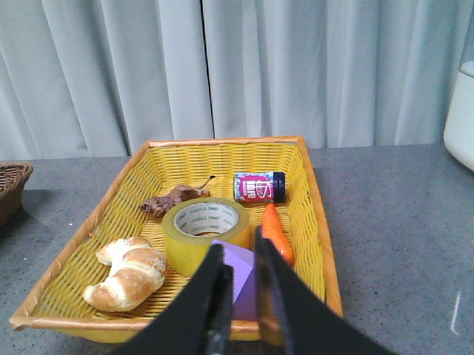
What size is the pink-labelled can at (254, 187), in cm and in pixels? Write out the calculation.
True span ≈ 7.7 cm
Edge pixels: (234, 187), (285, 187)
Apparent span = 285 - 234 = 51 px
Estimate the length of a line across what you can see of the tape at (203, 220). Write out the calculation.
True span ≈ 11.3 cm
Edge pixels: (165, 249), (245, 210)
Apparent span = sqrt((245 - 165)^2 + (249 - 210)^2) = 89 px
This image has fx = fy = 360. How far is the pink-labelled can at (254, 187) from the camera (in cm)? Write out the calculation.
Depth = focal length * true span / apparent span = 360 * 7.7 / 51 = 54.4 cm
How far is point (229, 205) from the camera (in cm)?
49.3
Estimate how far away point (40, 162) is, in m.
0.809
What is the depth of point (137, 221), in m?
0.538
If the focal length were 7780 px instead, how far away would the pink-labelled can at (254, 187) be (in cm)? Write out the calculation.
Depth = focal length * true span / apparent span = 7780 * 7.7 / 51 = 1174.6 cm
